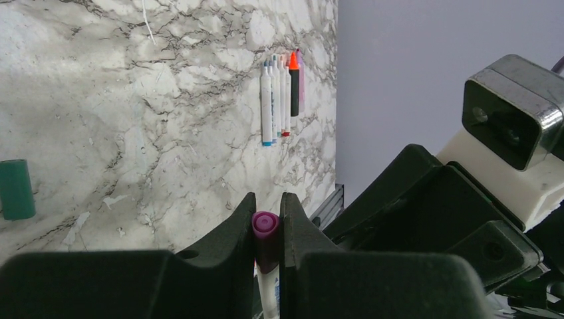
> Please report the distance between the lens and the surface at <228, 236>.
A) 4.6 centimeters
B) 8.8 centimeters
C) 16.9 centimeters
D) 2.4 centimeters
B
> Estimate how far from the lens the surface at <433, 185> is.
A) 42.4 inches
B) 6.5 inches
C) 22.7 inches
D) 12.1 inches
B
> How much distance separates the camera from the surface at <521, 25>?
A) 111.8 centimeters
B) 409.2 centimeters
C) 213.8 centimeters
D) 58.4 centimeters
D
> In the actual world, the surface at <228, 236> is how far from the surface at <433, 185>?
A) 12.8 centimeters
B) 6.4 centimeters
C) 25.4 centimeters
A
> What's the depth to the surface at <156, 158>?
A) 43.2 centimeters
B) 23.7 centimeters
B
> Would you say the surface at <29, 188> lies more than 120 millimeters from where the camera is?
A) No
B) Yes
B
